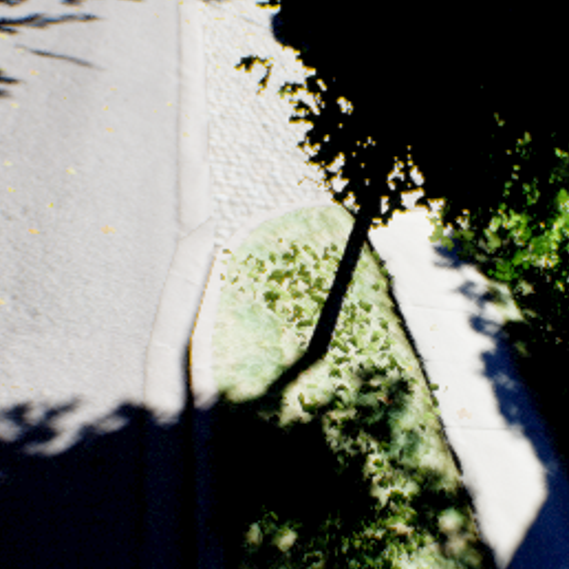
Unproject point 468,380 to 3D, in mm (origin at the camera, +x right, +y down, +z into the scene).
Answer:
(1768, 921, 6493)

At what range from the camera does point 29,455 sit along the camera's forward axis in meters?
5.00

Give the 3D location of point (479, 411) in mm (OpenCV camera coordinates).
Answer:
(1791, 1162, 6176)

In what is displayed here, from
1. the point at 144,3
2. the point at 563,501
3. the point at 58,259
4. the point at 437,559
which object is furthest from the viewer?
the point at 144,3

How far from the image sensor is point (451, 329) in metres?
7.08

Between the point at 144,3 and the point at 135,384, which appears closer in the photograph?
the point at 135,384

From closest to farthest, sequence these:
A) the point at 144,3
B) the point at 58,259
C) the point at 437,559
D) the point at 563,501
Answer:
1. the point at 437,559
2. the point at 563,501
3. the point at 58,259
4. the point at 144,3

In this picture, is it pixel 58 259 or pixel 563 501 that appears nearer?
pixel 563 501

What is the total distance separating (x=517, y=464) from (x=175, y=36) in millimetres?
8850

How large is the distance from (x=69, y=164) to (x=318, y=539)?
16.9 ft

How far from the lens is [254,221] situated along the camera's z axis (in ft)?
25.7

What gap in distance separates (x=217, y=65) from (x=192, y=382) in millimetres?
6850

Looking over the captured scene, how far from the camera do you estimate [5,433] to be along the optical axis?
5.10 meters

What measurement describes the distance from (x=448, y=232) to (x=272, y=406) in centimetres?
409

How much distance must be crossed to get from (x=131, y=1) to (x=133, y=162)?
5297mm

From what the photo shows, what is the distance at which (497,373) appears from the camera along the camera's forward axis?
6.67m

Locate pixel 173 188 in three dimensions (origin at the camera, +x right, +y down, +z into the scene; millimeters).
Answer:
(-1170, -1018, 8150)

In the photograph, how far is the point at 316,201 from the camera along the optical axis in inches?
335

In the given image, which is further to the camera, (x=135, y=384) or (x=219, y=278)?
(x=219, y=278)

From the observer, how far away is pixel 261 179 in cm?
873

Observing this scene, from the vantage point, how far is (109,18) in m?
11.6

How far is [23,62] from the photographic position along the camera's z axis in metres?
9.68

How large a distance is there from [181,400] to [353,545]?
184 cm
